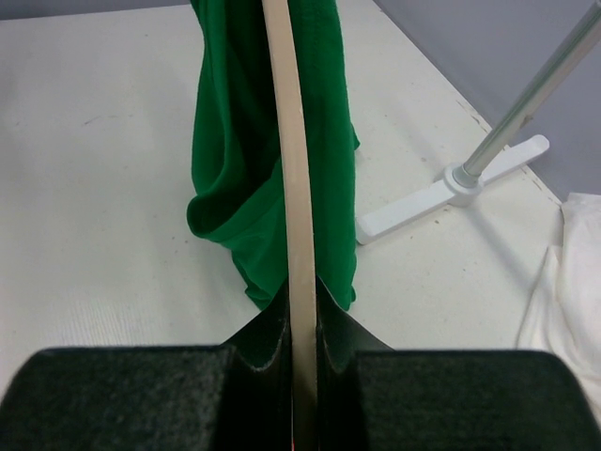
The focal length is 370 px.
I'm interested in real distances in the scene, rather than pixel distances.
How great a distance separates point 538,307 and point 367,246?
0.210 m

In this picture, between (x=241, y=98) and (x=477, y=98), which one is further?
(x=477, y=98)

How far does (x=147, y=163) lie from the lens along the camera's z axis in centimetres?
46.5

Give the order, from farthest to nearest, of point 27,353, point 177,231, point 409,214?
point 409,214
point 177,231
point 27,353

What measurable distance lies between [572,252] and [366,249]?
10.31 inches

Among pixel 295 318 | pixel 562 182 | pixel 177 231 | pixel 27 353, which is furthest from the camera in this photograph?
pixel 562 182

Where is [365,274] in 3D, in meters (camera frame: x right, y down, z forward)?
(0.066, 0.050, 0.425)

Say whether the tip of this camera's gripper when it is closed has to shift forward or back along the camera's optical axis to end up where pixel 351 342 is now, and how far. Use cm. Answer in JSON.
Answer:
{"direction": "back", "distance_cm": 6.4}

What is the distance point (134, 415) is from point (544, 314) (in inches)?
19.37

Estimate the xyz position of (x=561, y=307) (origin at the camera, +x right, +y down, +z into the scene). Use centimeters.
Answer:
(29.5, 8.9, 42.5)

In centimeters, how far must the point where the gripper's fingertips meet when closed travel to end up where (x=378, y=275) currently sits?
29.3

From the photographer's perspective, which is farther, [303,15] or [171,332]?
[171,332]

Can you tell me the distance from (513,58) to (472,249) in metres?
0.338

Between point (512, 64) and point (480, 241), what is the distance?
12.46 inches

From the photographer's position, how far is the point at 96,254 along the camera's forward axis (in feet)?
1.285

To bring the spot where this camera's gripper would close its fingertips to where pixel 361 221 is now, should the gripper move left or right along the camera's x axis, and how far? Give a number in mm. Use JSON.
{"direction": "right", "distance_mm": 64}

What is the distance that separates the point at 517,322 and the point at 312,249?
1.361 feet

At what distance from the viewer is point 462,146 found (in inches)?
22.37

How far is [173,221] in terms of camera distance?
1.399 feet

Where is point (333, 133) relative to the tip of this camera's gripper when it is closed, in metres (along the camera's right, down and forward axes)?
(0.013, -0.061, 0.014)

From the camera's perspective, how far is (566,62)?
13.10 inches

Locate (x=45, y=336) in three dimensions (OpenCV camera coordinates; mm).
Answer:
(-246, 99, 342)

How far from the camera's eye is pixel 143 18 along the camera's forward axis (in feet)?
2.053

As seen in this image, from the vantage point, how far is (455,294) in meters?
0.429

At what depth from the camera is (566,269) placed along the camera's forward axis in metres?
0.447

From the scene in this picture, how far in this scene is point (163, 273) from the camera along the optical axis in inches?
15.40

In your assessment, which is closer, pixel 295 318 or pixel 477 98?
pixel 295 318
